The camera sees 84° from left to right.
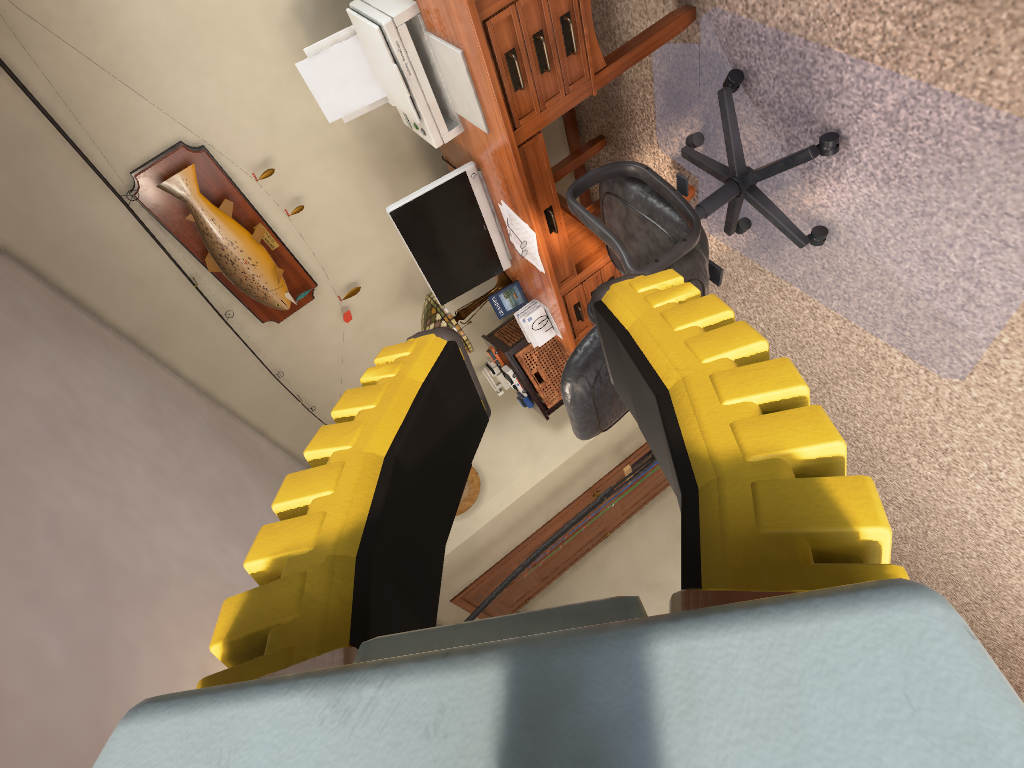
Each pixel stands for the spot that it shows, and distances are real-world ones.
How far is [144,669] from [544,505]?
241.4cm

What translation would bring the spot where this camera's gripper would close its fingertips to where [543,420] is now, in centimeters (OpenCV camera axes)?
(18.1, 22.2, 322.4)

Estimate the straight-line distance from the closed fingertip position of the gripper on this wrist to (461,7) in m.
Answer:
1.596

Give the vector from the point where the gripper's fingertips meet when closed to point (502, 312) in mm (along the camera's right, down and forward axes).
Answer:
(-52, -337, 2570)

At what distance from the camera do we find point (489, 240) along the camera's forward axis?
233.6 cm

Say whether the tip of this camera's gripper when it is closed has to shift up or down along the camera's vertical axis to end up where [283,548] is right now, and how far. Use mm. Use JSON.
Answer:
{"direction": "down", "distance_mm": 31}

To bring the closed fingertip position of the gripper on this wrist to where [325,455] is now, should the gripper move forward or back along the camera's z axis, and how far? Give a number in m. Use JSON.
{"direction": "back", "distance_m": 0.032}

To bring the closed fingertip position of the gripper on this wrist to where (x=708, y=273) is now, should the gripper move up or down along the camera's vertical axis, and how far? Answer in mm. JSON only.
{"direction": "up", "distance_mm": 324}

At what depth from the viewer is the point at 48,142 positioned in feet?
5.823

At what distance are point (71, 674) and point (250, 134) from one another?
5.878 feet

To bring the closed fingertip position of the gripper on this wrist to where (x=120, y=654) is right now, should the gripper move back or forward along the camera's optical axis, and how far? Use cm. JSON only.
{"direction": "forward", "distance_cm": 103.8}

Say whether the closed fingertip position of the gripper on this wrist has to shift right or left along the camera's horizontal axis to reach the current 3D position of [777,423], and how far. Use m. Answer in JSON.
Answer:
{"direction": "right", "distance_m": 0.030}

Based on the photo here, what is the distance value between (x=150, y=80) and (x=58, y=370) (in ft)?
3.161

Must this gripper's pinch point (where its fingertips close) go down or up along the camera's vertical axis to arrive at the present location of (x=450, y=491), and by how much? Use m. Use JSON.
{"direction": "down", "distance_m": 0.028}

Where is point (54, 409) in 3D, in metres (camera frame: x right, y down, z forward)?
(-1.247, 0.070, 1.545)

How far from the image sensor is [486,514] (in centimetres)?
314.7

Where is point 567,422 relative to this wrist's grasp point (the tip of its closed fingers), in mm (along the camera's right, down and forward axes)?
(318, 230, 3174)

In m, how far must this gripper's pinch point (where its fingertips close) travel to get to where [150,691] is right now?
1.443

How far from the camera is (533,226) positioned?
1999 mm

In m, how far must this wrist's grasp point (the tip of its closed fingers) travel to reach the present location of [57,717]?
1.273
